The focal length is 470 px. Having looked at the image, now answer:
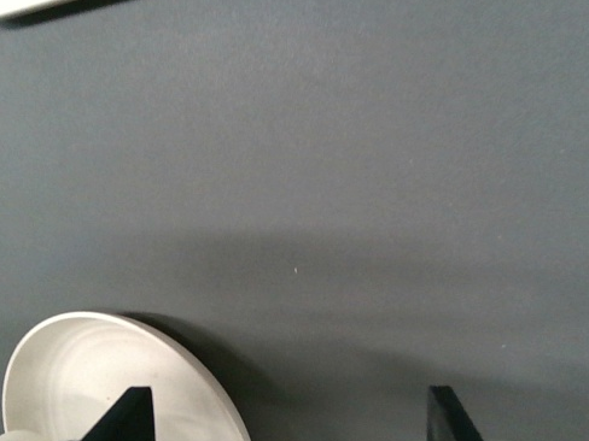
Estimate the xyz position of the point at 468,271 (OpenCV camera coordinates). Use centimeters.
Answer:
(8.2, 2.4, 21.5)

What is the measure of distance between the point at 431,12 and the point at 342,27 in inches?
1.59

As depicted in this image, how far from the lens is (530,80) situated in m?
0.192

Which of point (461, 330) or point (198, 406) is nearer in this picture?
point (461, 330)

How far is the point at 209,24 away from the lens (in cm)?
24.4

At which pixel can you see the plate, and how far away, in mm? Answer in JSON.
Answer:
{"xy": [164, 405], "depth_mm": 294}

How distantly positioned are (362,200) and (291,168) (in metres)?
0.040

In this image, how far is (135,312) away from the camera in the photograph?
0.973 ft

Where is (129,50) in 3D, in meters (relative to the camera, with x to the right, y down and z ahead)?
(-0.091, -0.095, 0.265)

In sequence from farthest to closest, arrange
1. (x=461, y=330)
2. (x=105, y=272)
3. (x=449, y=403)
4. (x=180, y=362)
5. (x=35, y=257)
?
1. (x=35, y=257)
2. (x=105, y=272)
3. (x=180, y=362)
4. (x=461, y=330)
5. (x=449, y=403)

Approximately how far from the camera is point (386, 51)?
0.697ft

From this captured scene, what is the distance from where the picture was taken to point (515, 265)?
20.6cm

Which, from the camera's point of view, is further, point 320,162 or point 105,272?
point 105,272

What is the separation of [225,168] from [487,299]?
0.488 feet

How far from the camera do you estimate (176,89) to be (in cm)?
25.7

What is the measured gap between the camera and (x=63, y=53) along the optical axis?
0.283 metres

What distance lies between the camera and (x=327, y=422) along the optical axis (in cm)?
25.7

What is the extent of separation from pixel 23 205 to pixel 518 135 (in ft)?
0.994
